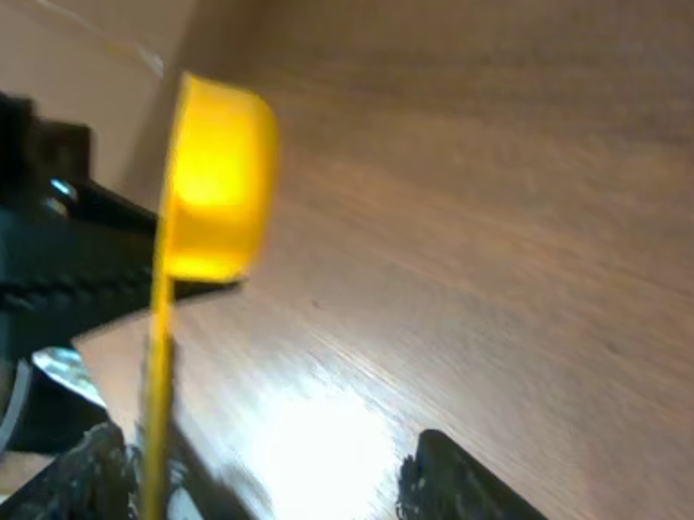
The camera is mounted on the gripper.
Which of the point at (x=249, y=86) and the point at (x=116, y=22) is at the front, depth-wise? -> The point at (x=249, y=86)
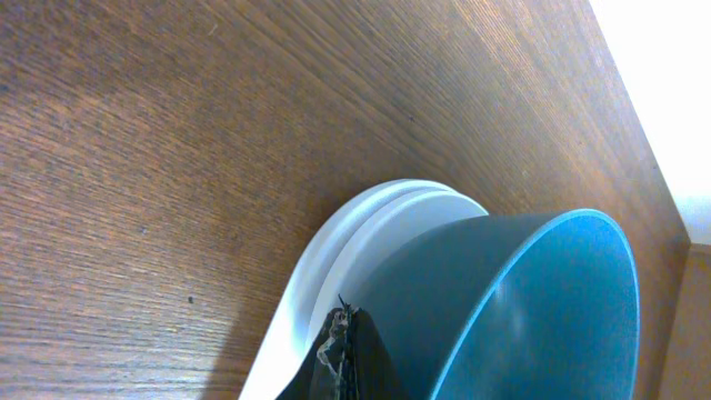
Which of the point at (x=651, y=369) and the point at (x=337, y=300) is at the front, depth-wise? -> The point at (x=337, y=300)
